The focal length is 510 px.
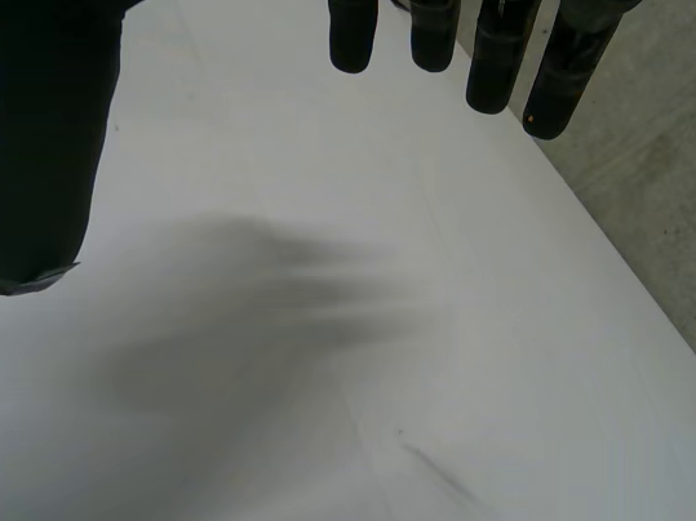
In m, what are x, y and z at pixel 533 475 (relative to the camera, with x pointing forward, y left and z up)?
(0.265, -0.096, -0.111)

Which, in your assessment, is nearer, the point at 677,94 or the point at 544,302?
the point at 544,302

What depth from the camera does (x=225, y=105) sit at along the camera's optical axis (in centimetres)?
29.0

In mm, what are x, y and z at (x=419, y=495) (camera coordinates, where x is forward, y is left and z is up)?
(212, -29, -97)

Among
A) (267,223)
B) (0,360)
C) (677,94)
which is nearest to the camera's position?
(0,360)

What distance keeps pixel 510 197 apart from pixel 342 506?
0.382 metres

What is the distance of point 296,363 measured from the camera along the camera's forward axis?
0.698ft

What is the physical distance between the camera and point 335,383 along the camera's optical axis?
219 mm

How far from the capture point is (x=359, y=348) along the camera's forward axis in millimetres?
242

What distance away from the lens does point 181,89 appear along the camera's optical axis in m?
0.272

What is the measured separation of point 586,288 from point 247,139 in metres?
0.356

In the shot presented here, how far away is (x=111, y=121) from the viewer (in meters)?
0.226

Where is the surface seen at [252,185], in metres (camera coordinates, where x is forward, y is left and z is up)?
(0.263, 0.050, 0.039)

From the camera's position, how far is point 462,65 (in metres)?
0.719

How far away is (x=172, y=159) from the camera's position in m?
0.237

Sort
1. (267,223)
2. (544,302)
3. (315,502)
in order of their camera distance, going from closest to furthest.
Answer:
(315,502), (267,223), (544,302)

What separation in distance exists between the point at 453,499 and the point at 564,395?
14.8 centimetres

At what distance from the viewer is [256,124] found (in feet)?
0.978

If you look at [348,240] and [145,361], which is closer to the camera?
[145,361]

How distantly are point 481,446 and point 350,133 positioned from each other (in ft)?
0.740

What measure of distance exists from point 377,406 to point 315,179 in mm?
140

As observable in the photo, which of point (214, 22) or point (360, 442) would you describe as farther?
point (214, 22)
